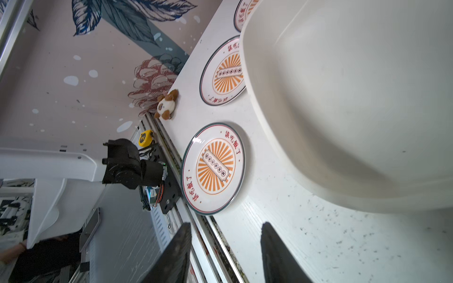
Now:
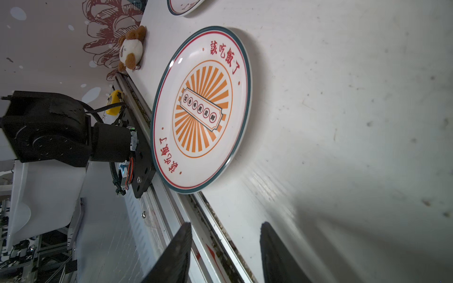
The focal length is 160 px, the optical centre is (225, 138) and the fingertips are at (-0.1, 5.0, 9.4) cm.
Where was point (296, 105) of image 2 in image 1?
[264, 179]
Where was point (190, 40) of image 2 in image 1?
[213, 124]
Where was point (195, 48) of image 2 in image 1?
[216, 129]
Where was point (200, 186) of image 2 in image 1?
[213, 212]
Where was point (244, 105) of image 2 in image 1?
[241, 175]
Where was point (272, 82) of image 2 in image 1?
[255, 164]
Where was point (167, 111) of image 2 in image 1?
[193, 160]
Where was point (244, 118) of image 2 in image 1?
[240, 181]
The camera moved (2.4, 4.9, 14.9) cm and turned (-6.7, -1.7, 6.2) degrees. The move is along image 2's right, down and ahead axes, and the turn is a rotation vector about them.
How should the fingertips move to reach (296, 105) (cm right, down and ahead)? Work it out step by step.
In image 1: (264, 179)
Lens distortion: small, but non-square pixels can throw off triangulation
Estimated depth ≈ 12.2 cm
Right of the camera = (x − centre x) × depth / focal length = (296 − 225) × 12.2 / 160 = 5.4 cm
Down from the camera = (y − centre y) × depth / focal length = (105 − 138) × 12.2 / 160 = -2.5 cm
From the fingertips = (right, down, depth) − fingertips = (5.4, -2.5, 12.2) − (-0.1, 5.0, 9.4) = (5.5, -7.5, 2.8) cm
Would closing now pinch that exact spot? no
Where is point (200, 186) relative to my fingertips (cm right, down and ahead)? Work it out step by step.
In image 1: (213, 212)
Lens distortion: small, but non-square pixels can throw off triangulation
Estimated depth ≈ 15.5 cm
Right of the camera ≈ -2.4 cm
Down from the camera ≈ 4.3 cm
From the fingertips = (right, down, depth) − fingertips = (-2.4, 4.3, 15.5) − (-0.1, 5.0, 9.4) = (-2.3, -0.7, 6.1) cm
Would closing now pinch that exact spot? no
